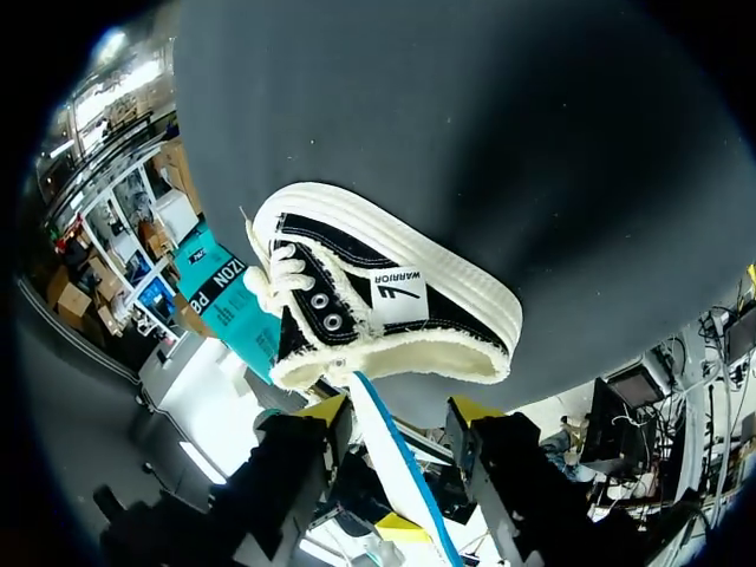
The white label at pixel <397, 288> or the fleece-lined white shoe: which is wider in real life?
The fleece-lined white shoe.

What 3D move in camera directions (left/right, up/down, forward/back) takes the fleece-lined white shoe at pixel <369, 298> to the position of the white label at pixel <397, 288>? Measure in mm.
Right 17 millimetres, then up 6 millimetres, then back 2 millimetres.

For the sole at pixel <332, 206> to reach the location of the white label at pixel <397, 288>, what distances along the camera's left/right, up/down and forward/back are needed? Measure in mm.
Right 47 millimetres, then down 62 millimetres, then back 22 millimetres.

